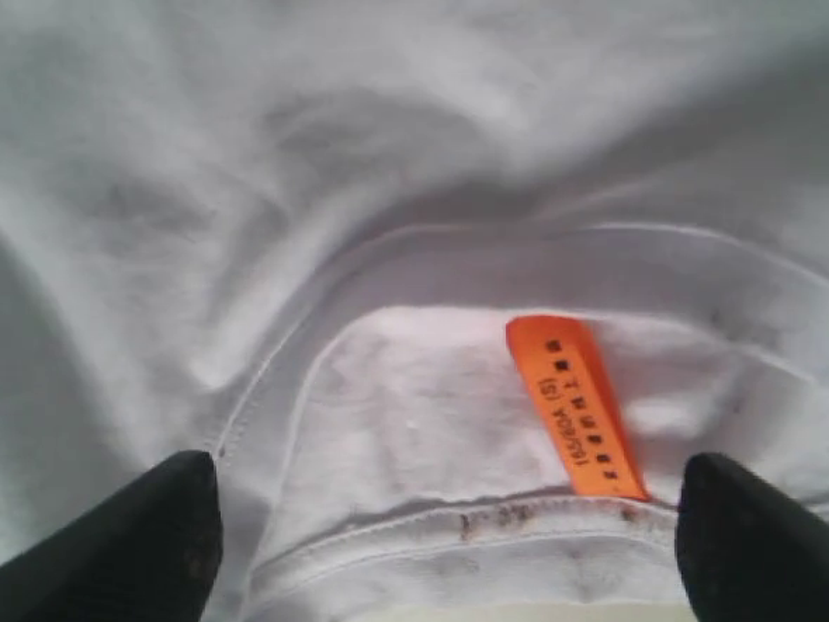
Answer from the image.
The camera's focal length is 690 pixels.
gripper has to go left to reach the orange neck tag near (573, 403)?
no

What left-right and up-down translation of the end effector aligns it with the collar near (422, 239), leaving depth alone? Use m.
0.006 to the left; 0.037 up

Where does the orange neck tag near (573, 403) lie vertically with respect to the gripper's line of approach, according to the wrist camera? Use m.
0.003 up

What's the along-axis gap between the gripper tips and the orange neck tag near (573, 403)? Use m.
0.029

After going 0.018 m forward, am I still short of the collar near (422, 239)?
yes

